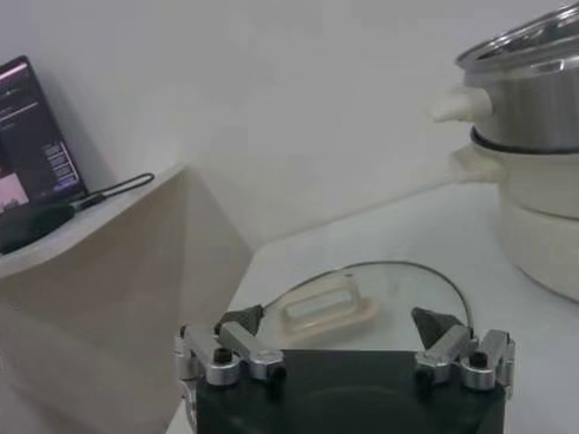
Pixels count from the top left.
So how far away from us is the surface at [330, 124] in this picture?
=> Along the camera's viewing axis, the surface at [330, 124] is 65.4 cm out.
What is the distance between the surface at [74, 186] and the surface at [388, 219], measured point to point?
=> Between the surface at [74, 186] and the surface at [388, 219], the distance is 55.6 cm.
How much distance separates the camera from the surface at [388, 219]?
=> From the viewpoint of this photo, the surface at [388, 219] is 62.1 cm away.
